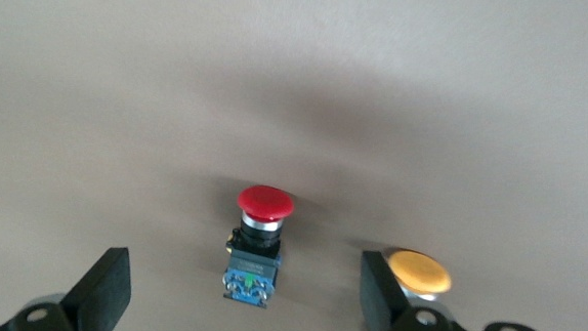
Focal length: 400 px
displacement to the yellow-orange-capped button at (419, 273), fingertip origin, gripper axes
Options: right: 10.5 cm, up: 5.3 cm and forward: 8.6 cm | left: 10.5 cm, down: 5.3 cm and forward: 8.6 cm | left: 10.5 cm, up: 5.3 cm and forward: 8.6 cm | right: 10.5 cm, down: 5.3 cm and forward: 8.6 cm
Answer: right: 10.5 cm, down: 5.3 cm and forward: 8.6 cm
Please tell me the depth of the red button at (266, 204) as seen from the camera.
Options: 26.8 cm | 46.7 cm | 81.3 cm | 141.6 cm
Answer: 26.8 cm
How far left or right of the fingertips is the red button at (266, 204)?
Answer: Right: 0.6 cm.
